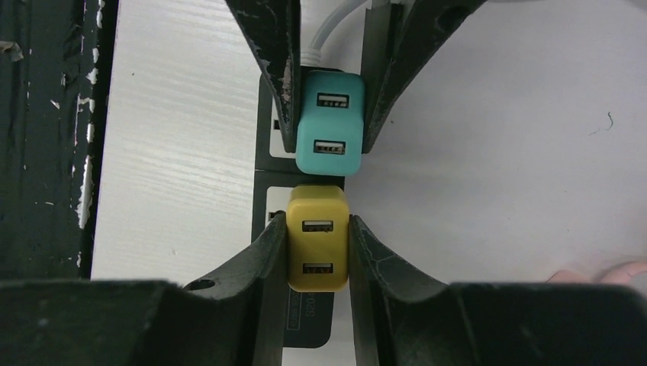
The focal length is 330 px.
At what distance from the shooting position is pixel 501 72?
19.9cm

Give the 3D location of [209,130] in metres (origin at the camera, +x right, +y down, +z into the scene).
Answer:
(-0.069, -0.033, 0.203)

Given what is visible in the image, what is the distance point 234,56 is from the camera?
0.196m

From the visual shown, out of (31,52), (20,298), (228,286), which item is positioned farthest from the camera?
(31,52)

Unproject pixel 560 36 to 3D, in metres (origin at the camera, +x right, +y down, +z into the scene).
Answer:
(0.143, -0.089, 0.196)

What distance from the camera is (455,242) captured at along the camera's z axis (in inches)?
8.47

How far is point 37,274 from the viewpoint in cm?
21.4

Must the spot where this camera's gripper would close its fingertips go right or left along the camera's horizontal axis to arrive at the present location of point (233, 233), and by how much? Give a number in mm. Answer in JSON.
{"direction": "left", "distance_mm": 55}

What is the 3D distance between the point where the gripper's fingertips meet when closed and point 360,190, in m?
0.067

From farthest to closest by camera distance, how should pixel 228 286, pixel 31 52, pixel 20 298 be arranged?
pixel 31 52
pixel 228 286
pixel 20 298

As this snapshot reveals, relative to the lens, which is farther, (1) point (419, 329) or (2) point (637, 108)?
(2) point (637, 108)

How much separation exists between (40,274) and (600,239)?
370mm

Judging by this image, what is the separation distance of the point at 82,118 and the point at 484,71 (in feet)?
0.808

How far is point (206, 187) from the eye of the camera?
0.683ft

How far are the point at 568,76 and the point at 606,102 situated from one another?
3.0 cm

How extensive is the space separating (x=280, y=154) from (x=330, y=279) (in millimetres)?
71

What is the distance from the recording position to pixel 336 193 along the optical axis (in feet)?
0.466

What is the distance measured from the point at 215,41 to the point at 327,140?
0.379 feet

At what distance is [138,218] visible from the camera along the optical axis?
8.30 inches

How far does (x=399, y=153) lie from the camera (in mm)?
206

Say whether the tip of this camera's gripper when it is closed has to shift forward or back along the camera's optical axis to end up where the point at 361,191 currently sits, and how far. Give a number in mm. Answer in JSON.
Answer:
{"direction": "forward", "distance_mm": 60}

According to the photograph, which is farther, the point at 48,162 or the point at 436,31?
the point at 48,162

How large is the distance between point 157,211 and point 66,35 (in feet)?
0.380

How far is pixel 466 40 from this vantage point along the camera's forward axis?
7.72 inches

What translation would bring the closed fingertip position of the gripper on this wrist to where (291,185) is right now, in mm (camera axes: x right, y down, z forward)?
(-14, -16, 26)

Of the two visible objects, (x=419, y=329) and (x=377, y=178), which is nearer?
(x=419, y=329)

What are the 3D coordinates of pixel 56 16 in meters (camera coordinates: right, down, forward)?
(-0.154, -0.098, 0.191)
